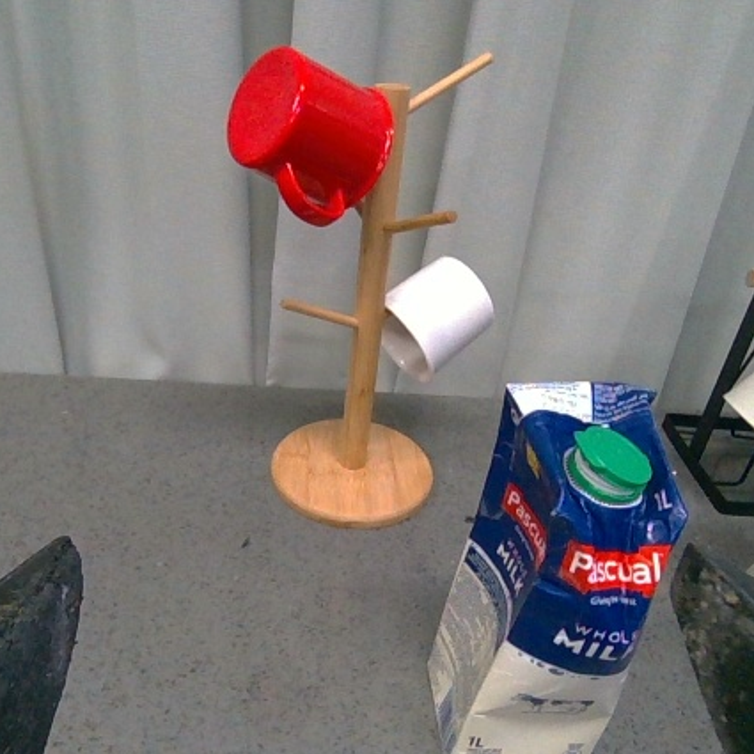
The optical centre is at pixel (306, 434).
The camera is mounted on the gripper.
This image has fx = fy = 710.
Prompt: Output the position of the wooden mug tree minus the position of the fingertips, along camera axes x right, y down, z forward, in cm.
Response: (2.7, -11.1, 38.7)

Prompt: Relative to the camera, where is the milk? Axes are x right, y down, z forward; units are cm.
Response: (10.2, 6.7, 28.3)

